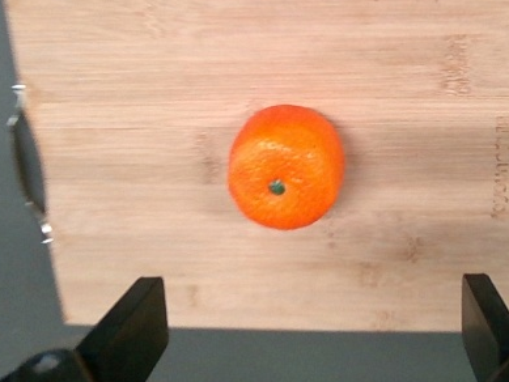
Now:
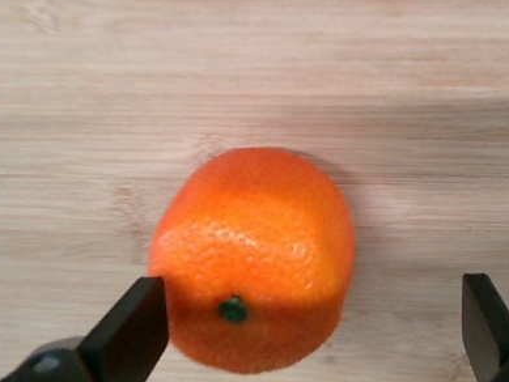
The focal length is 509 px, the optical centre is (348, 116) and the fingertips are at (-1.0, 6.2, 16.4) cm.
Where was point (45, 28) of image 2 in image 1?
[156, 36]
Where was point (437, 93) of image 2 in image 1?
[392, 70]
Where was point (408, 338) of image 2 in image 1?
[381, 228]
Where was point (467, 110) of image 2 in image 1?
[411, 80]
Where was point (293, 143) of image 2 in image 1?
[306, 102]
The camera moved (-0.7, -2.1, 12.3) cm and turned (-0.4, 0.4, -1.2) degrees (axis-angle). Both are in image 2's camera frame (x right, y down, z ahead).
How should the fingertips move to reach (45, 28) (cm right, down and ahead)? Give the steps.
Same point in image 1: (156, 36)
Lens distortion: small
With the camera's turn undone = (156, 36) rotated by (0.4, -0.4, 1.2) degrees = (153, 28)
Shift in x = 153 - 45 = 108 px
Pixels from centre = 153 - 348 = -195 px
Depth = (focal length * move right - pixels from centre * move ahead) / shift = (509 * (-0.7) - (-195) * 12.3) / 108 = (-356.3 - (-2398.5)) / 108 = 2042.2 / 108 = 18.9 cm
Right of the camera: about -11.4 cm
Down from the camera: about -3.3 cm
From the fingertips = (right, down, depth) - fingertips = (-11.4, -3.3, 18.9) - (-1.0, 6.2, 16.4) = (-10.4, -9.5, 2.5) cm
Between the fingers? no
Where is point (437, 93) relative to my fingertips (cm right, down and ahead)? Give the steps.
Same point in image 1: (392, 70)
Lens distortion: small
With the camera's turn undone = (392, 70) rotated by (0.4, -0.4, 1.2) degrees = (389, 67)
Shift in x = 389 - 437 = -48 px
Pixels from centre = 389 - 348 = 41 px
Depth = (focal length * move right - pixels from centre * move ahead) / shift = (509 * (-0.7) - 41 * 12.3) / (-48) = (-356.3 - 504.3) / (-48) = -860.6 / (-48) = 17.9 cm
Right of the camera = (x - centre x) * depth / focal length = (437 - 348) * 17.9 / 509 = 3.1 cm
Down from the camera = (y - centre y) * depth / focal length = (93 - 116) * 17.9 / 509 = -0.8 cm
From the fingertips = (right, down, depth) - fingertips = (3.1, -0.8, 17.9) - (-1.0, 6.2, 16.4) = (4.1, -7.0, 1.5) cm
Between the fingers? no
